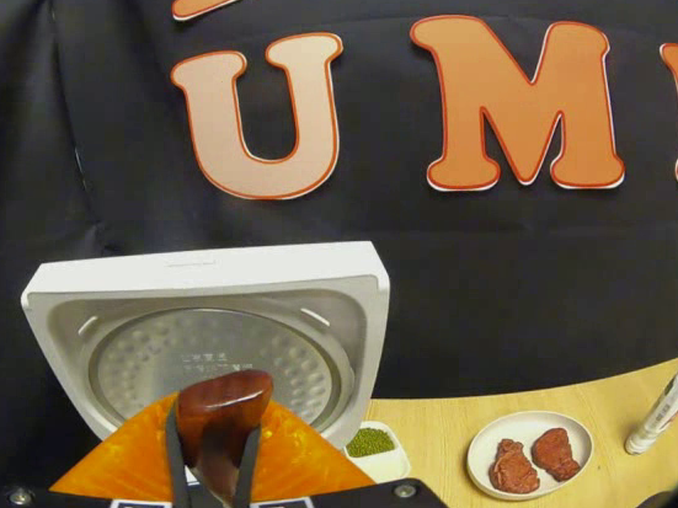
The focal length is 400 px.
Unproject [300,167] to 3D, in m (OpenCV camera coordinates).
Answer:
(-0.062, -0.167, 0.663)

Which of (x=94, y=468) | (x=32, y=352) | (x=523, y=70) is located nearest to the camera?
(x=94, y=468)

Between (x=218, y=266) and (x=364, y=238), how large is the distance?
475 millimetres

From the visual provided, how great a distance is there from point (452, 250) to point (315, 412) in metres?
0.455

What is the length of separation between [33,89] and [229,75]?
0.448m

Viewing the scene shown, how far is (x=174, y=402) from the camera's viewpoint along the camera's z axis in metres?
0.123

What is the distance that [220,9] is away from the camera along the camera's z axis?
0.576 meters

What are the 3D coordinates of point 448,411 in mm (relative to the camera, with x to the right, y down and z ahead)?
(212, 306, 626)

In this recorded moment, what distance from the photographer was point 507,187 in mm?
607

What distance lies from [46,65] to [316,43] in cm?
62.2

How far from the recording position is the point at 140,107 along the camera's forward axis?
0.689 meters

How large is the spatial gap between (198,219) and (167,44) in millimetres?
417

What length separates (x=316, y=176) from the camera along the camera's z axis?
26.02 inches

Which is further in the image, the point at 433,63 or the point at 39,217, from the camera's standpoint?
the point at 39,217

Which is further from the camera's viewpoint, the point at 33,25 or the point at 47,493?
the point at 33,25

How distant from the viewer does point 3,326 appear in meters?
0.519

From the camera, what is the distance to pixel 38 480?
0.542m

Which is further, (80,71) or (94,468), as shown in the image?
(80,71)

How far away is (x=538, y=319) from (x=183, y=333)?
2.140ft

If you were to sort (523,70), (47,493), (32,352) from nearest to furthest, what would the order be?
(47,493) < (523,70) < (32,352)

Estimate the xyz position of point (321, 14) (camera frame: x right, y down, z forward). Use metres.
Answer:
(0.005, -0.451, 0.555)

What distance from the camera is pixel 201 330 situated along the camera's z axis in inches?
9.02

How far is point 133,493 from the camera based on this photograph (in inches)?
2.74
